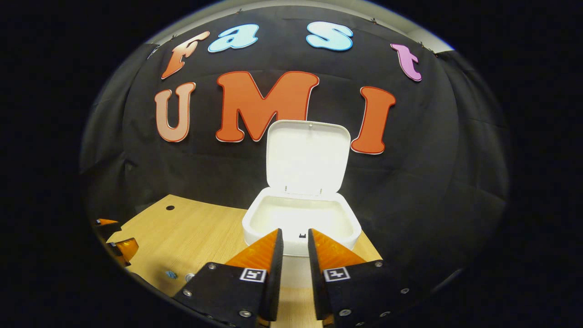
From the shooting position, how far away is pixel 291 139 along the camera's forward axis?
31.0cm

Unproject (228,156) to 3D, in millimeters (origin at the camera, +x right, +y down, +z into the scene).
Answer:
(-249, -57, 534)

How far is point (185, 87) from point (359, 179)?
34.01 inches

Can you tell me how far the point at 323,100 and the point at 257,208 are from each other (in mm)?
417

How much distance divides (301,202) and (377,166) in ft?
1.32

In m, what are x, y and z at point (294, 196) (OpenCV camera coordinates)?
(0.005, 0.076, 0.346)

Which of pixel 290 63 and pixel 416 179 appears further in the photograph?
pixel 416 179

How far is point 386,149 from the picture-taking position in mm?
504

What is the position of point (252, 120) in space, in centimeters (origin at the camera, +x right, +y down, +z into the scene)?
(-13.6, -18.5, 46.3)

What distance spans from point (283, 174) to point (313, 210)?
0.426ft

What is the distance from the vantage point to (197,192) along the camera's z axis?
633 mm

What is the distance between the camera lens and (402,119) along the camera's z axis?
438 mm

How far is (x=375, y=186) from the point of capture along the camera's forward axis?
23.06 inches

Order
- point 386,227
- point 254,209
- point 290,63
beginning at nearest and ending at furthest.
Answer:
point 254,209 < point 290,63 < point 386,227

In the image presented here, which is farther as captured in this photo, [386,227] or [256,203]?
[386,227]

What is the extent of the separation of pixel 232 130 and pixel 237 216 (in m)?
0.44

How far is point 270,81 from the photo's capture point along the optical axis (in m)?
0.40

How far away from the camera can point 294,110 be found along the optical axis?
0.44 meters

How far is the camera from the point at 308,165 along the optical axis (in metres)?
0.33

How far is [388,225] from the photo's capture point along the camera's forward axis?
594 mm

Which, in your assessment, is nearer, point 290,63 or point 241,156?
point 290,63

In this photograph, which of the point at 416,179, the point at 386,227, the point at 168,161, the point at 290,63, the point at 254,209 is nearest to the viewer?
the point at 254,209

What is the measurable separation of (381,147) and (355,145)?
0.12 metres
